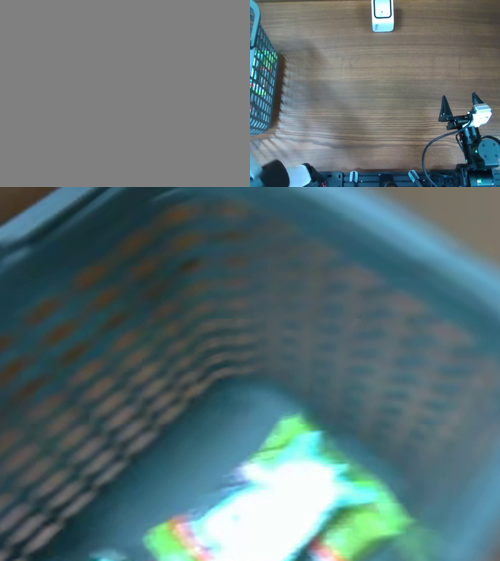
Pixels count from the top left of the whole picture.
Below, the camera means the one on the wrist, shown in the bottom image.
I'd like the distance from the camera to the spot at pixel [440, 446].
0.393 metres
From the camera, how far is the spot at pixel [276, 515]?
0.430 metres
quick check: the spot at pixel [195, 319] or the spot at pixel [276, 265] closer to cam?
The spot at pixel [276, 265]
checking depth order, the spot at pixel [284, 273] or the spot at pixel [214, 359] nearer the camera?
The spot at pixel [284, 273]
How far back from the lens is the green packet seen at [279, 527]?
0.425 metres
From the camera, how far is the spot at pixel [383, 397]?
0.409 metres
